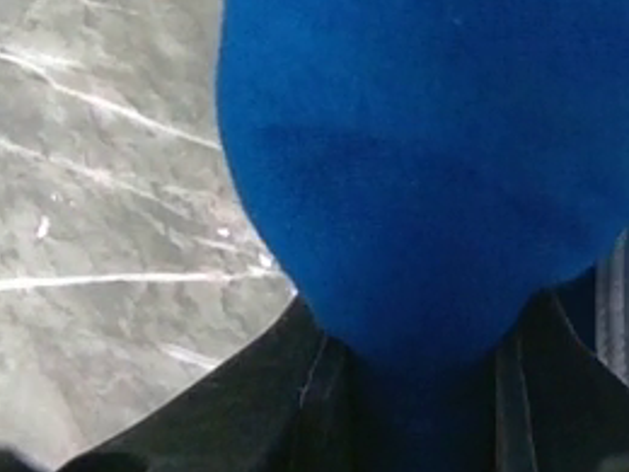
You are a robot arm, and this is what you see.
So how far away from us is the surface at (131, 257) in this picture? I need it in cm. 18.2 centimeters.
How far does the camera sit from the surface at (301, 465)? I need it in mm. 78 millimeters.
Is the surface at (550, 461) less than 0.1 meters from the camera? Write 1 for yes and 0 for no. 1
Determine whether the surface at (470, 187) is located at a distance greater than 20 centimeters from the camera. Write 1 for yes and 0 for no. 0
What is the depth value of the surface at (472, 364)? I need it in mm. 107 millimeters.
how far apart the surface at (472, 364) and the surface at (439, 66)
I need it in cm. 3.3 centimeters.
